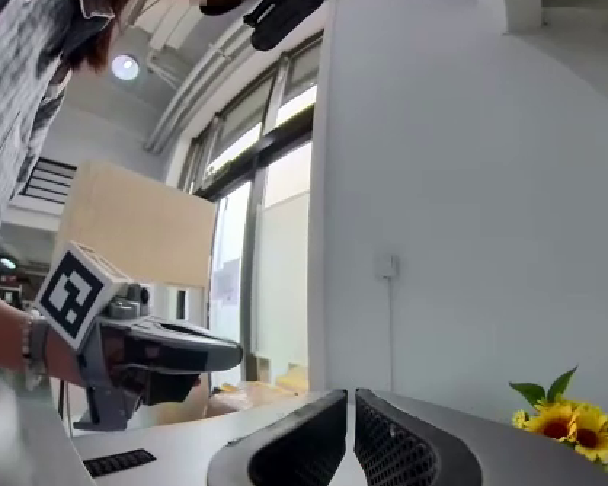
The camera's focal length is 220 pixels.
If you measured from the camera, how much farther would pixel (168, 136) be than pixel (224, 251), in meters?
2.12 m
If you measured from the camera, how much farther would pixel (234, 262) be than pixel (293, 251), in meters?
0.49 m
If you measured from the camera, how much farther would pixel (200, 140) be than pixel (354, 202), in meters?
3.37 m
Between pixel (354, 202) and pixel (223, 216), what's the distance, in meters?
1.90 m
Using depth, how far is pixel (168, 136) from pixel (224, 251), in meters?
3.81 m
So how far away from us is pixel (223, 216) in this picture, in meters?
2.47 m
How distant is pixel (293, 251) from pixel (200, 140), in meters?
4.02 m
